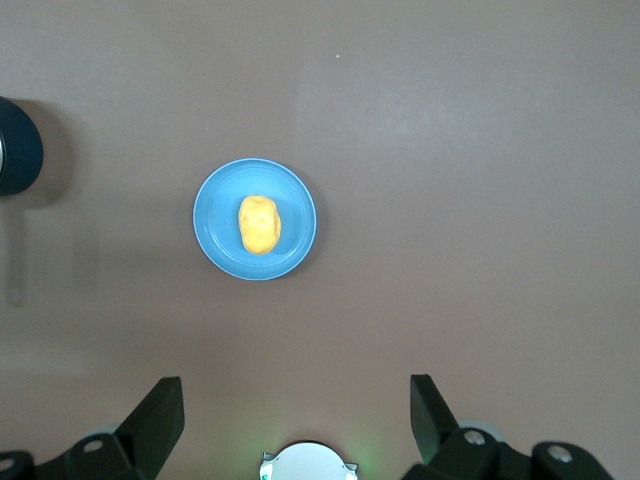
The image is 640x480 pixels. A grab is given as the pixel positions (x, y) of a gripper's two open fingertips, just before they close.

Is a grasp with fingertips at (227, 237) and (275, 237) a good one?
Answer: No

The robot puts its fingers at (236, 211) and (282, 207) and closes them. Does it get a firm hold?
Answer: Yes

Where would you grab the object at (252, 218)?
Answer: [[235, 224], [287, 224]]

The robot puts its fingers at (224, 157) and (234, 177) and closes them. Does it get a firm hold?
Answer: Yes

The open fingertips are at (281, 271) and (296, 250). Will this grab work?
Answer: No

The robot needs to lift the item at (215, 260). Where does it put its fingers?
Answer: [[279, 250], [297, 271]]

